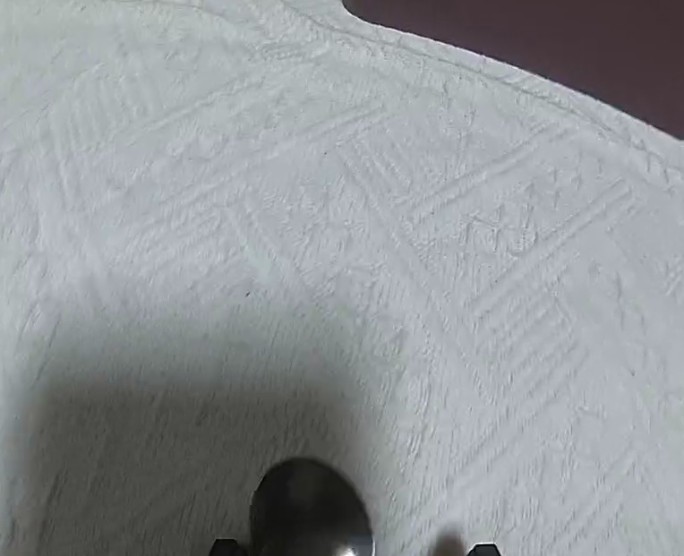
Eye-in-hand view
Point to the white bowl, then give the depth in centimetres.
I'd need a view that shows the white bowl, and this one doesn't.
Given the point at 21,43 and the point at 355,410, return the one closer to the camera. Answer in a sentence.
The point at 355,410 sits closer.
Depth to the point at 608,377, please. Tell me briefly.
Approximately 15.6 centimeters.
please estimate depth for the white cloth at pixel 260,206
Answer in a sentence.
I'd say 16.1 centimeters.
